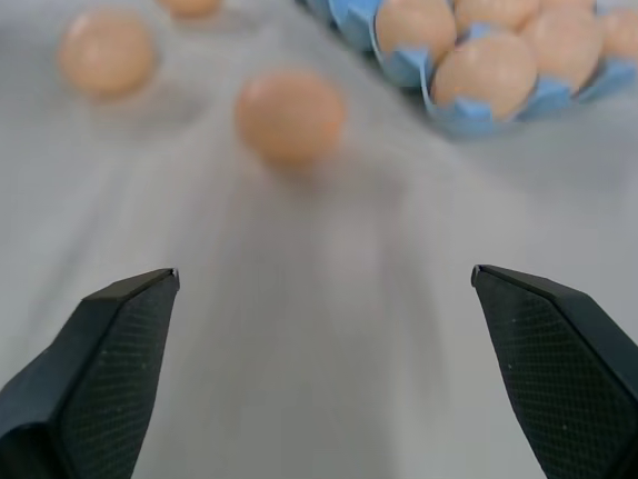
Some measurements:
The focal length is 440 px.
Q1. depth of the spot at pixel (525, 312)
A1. 8.4 cm.

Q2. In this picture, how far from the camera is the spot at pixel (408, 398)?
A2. 14.0 cm.

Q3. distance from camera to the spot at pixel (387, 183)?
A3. 20.6 cm.

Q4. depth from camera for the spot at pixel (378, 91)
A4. 25.2 cm.

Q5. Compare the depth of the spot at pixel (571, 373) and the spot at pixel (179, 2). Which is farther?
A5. The spot at pixel (179, 2).

